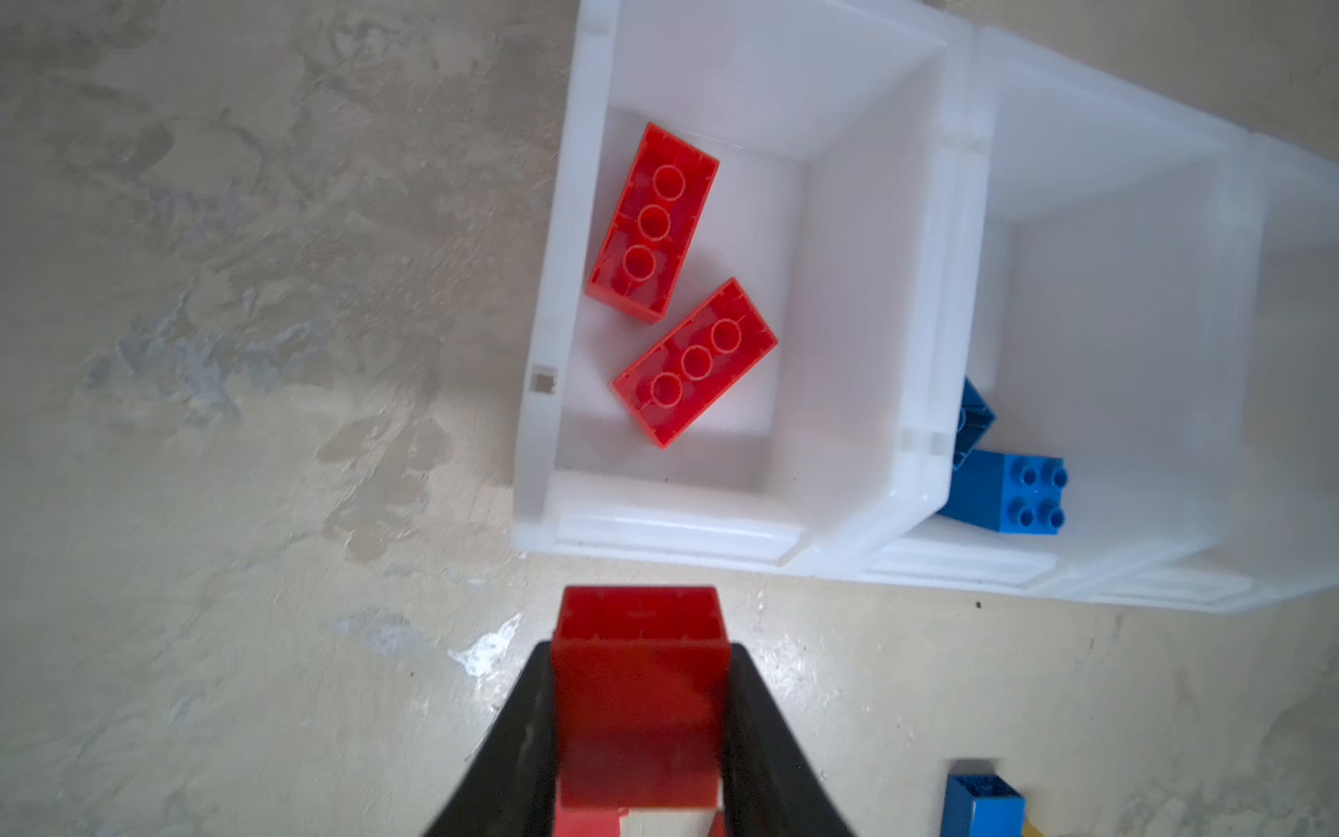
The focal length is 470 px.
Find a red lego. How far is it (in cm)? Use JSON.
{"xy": [639, 640], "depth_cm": 8.0}
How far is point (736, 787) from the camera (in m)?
0.078
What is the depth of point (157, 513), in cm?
17.0
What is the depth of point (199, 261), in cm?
17.2
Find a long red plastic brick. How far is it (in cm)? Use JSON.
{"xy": [671, 176], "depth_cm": 18.3}
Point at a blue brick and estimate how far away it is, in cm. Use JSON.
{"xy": [1006, 489], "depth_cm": 19.6}
